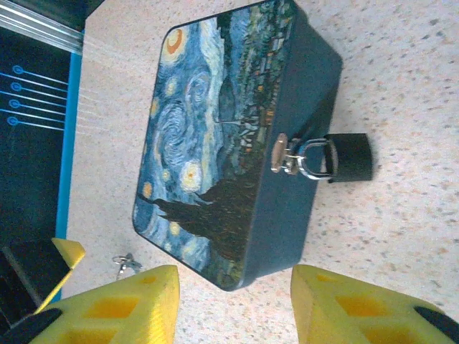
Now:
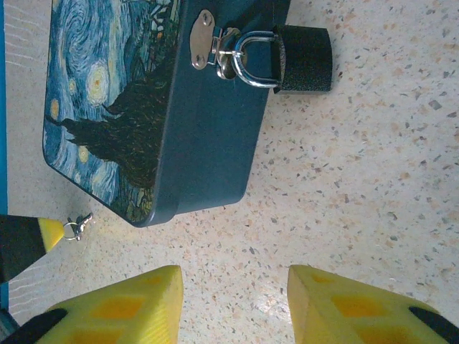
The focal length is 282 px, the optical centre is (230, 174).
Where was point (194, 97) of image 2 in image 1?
[272, 192]
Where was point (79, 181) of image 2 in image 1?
[169, 250]
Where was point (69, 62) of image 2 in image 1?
[164, 157]
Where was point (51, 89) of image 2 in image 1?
[144, 174]
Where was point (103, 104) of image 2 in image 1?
[196, 192]
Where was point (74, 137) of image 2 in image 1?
[165, 214]
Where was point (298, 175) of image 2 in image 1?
[349, 245]
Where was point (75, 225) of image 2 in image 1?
hidden
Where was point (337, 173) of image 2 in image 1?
[383, 245]
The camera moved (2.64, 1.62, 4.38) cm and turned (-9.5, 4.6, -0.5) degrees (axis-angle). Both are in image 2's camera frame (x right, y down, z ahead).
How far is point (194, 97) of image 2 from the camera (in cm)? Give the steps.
Match in image 1: (272, 192)
Lens distortion: small
Without the rotation = (272, 192) rotated by (9.5, -4.6, 0.5) degrees = (249, 145)
Parallax in x = 249 - 194 = 55 px
Pixels from centre = 249 - 230 = 19 px
Depth = (focal length * move right - pixels from centre * move ahead) / parallax = (282 * 2.64 - 19 * 4.38) / 55 = (744.48 - 83.22) / 55 = 661.26 / 55 = 12.0 cm
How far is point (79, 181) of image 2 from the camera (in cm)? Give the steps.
Match in image 1: (169, 250)
Lens distortion: small
Without the rotation = (169, 250) rotated by (9.5, -4.6, 0.5) degrees = (147, 202)
Parallax in x = 147 - 79 = 68 px
Pixels from centre = 147 - 230 = -83 px
Depth = (focal length * move right - pixels from centre * move ahead) / parallax = (282 * 2.64 - (-83) * 4.38) / 68 = (744.48 - (-363.54)) / 68 = 1108.02 / 68 = 16.3 cm
